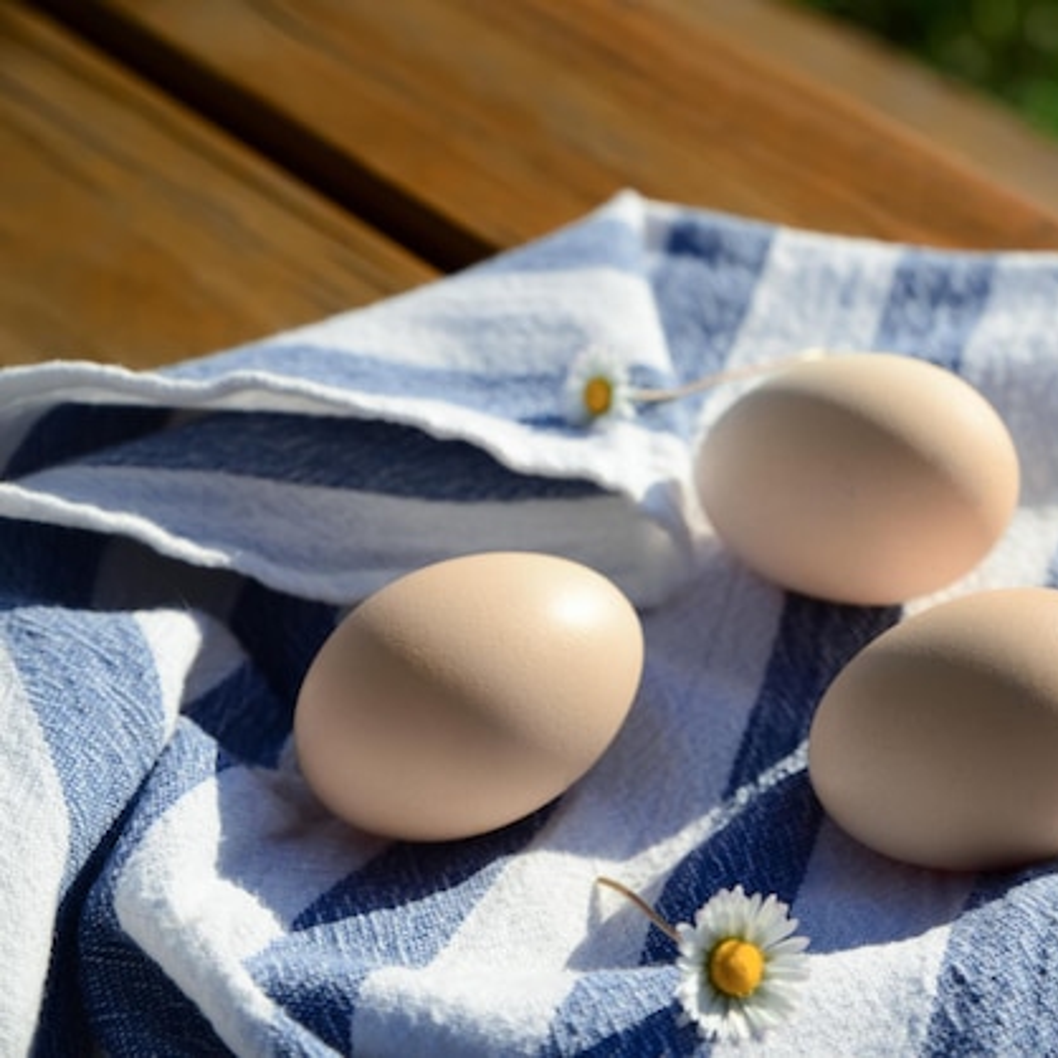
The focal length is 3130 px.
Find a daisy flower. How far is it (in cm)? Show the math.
Pixel: (735, 963)
Edges: (611, 879), (785, 1018)
Size in the image = sqrt((785 - 611)^2 + (1018 - 879)^2) = 223 px
True size ≈ 3.2 cm
Distance from the camera = focal length * true size / size in the image = 3130 * 3.2 / 223 = 44.9 cm
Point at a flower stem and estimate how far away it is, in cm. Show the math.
Pixel: (722, 378)
Edges: (631, 398), (826, 353)
Size in the image = sqrt((826 - 631)^2 + (398 - 353)^2) = 200 px
True size ≈ 3.5 cm
Distance from the camera = focal length * true size / size in the image = 3130 * 3.5 / 200 = 54.8 cm
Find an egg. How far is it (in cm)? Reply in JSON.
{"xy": [993, 730], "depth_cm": 46.4}
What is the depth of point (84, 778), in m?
0.466
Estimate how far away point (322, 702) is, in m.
0.474
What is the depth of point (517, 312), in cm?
56.7
